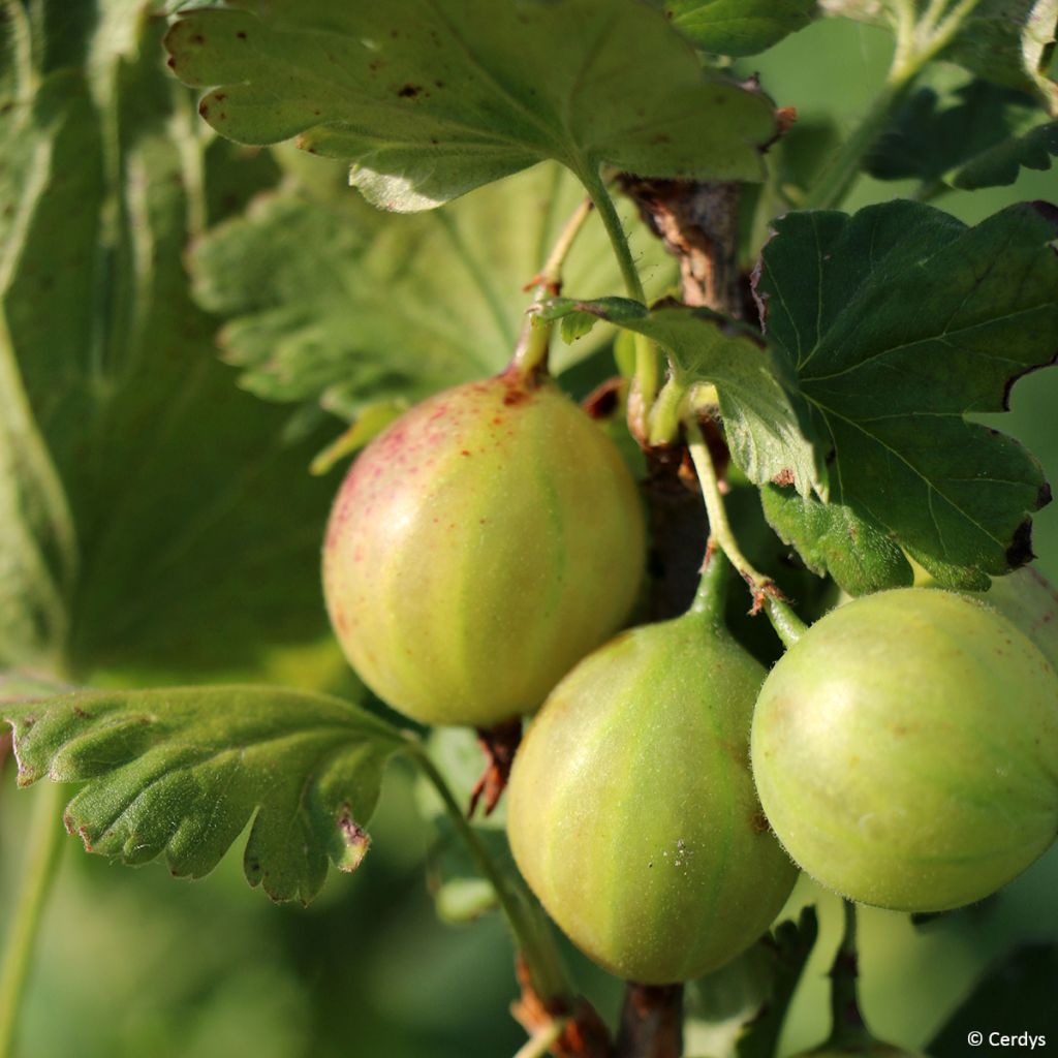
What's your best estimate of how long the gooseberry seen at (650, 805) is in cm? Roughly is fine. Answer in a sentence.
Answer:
Based on the photo, the length of the gooseberry seen at (650, 805) is estimated at 2 centimeters.
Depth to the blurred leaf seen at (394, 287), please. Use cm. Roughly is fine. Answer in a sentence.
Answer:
In camera coordinates, the blurred leaf seen at (394, 287) has a depth of 15 centimeters.
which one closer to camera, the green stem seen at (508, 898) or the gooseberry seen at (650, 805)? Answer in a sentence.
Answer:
Of the green stem seen at (508, 898) and the gooseberry seen at (650, 805), the one in front from the camera's view is the gooseberry.
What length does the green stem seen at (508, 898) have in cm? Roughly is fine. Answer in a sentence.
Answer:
The maximum extent of the green stem seen at (508, 898) is roughly 2 centimeters.
